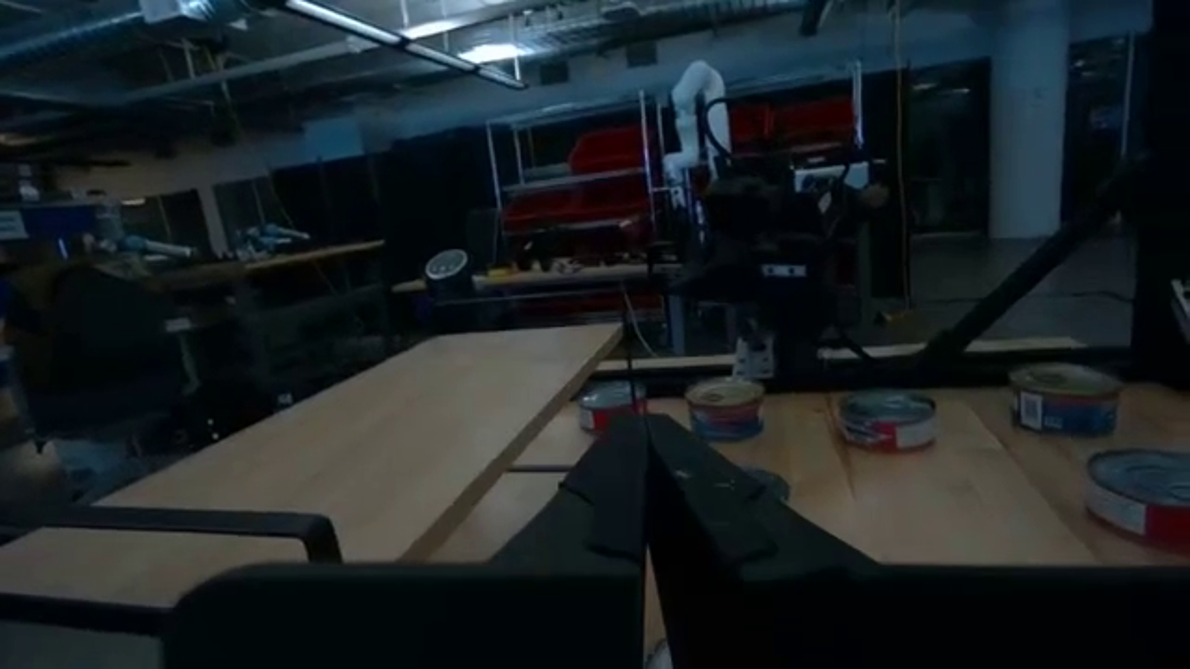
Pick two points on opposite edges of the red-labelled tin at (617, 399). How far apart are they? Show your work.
Actual size: about 8.2 cm
Edges: (579, 417), (643, 389)
Size in pixels = sqrt((643 - 579)^2 + (417 - 389)^2) = 70 px
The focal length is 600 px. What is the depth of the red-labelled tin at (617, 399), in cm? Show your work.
Depth = focal length * actual size / size in pixels = 600 * 8.2 / 70 = 70.3 cm
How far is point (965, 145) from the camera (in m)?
3.810
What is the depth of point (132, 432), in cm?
249.6
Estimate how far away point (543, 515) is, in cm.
6.7
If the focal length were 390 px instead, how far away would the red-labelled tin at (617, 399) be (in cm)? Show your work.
Depth = focal length * actual size / size in pixels = 390 * 8.2 / 70 = 45.7 cm
